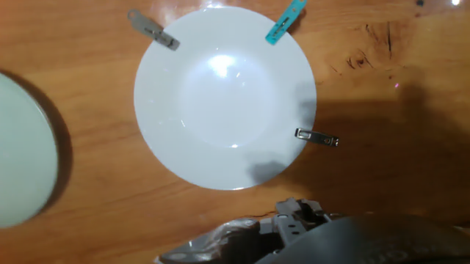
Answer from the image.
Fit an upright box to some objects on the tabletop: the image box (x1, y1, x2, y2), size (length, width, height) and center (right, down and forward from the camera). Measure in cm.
1. white plate: [134, 7, 316, 190]; [19.8, 19.7, 3.2]; [-1.1, -3.4, 39.1] cm

